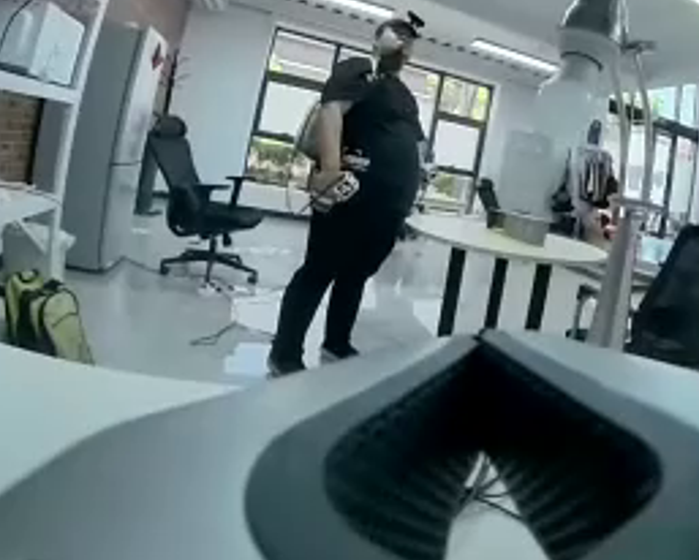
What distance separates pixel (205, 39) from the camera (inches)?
Looks like 170.8 inches.

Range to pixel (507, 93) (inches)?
Roughly 154.9 inches.

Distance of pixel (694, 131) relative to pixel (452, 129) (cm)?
270.2 centimetres

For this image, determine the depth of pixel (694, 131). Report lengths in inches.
The depth is 121.8 inches.

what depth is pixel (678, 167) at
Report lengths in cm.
The depth is 323.9 centimetres.

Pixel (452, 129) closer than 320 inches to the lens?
Yes.

